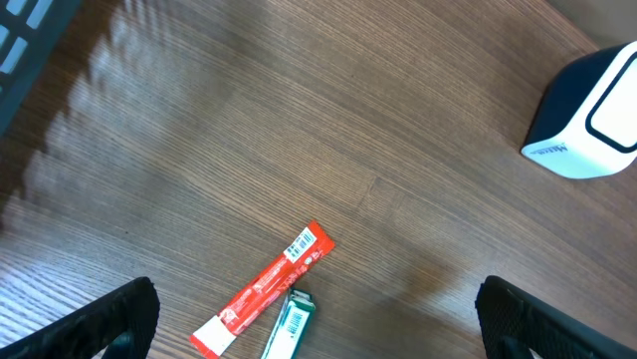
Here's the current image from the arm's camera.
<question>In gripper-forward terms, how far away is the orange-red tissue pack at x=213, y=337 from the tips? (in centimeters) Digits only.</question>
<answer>13.2</answer>
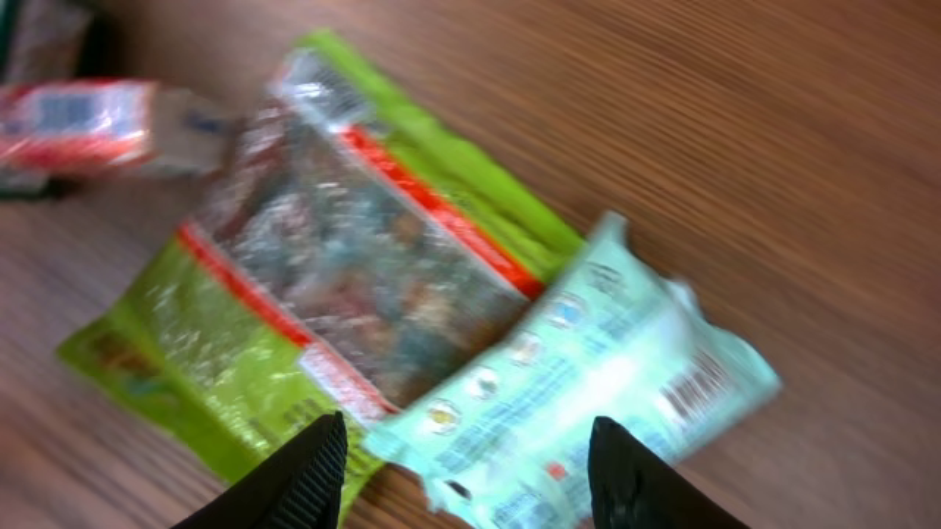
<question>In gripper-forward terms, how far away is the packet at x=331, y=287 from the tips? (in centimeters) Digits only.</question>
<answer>9.7</answer>
